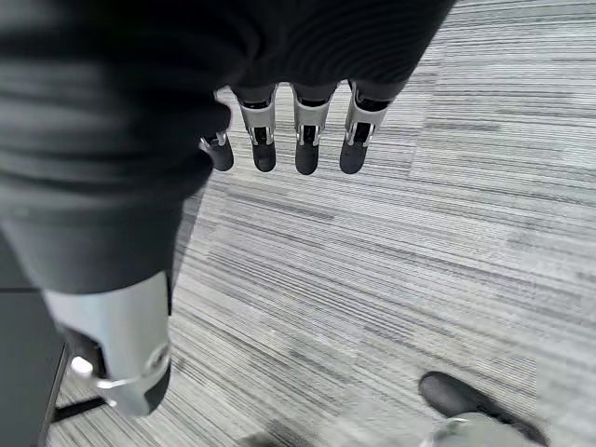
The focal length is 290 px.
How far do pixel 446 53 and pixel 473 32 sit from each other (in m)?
0.058

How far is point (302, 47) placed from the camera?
0.073 meters

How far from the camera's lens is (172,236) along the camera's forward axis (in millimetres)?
77

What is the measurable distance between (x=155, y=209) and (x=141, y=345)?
37 mm

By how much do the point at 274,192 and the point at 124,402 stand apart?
65.7 cm

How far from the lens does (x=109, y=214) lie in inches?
2.37

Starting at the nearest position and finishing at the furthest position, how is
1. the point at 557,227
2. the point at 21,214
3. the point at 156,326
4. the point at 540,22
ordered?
the point at 21,214, the point at 156,326, the point at 557,227, the point at 540,22

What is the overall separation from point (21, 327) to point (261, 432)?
20.41 inches

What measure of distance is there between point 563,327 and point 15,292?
91.9 cm

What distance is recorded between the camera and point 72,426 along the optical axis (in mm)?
952

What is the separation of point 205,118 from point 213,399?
772mm

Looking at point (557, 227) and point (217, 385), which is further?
point (217, 385)

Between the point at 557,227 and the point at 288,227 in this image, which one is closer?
the point at 557,227

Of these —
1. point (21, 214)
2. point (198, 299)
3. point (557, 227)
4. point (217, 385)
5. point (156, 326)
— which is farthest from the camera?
point (198, 299)

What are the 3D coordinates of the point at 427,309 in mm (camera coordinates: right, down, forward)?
(256, 130, 527)

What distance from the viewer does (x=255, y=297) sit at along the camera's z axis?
27.38 inches

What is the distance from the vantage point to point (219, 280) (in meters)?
0.758

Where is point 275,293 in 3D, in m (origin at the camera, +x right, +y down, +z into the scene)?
(-0.022, 0.131, 0.674)

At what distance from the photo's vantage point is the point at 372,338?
0.561m

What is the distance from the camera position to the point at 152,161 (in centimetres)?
6.0

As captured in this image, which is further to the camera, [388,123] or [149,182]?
[388,123]

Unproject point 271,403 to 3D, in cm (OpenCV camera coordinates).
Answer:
(-2.8, 35.8, 63.1)

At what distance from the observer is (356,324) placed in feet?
1.898
